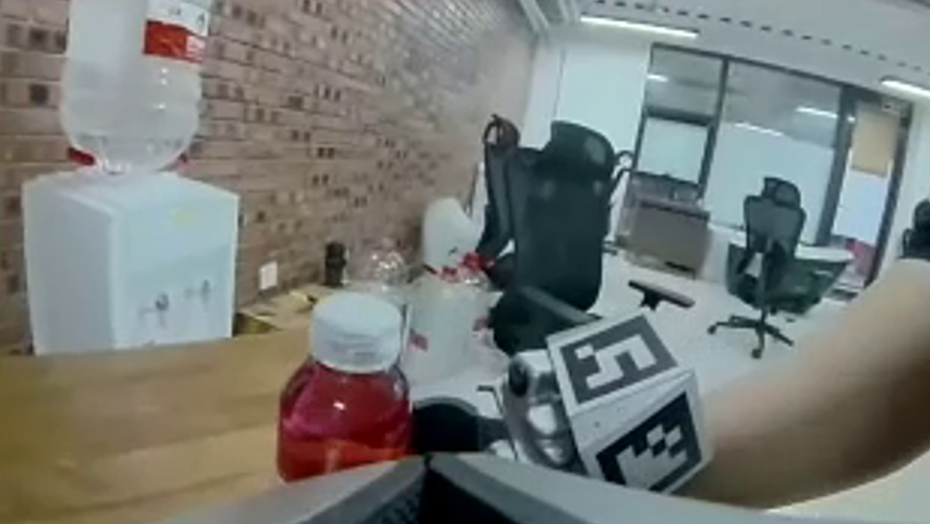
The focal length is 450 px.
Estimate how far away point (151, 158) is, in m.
0.764
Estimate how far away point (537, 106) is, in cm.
457.0
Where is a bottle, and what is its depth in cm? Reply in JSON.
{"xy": [344, 396], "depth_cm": 20.0}
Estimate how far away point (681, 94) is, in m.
4.150
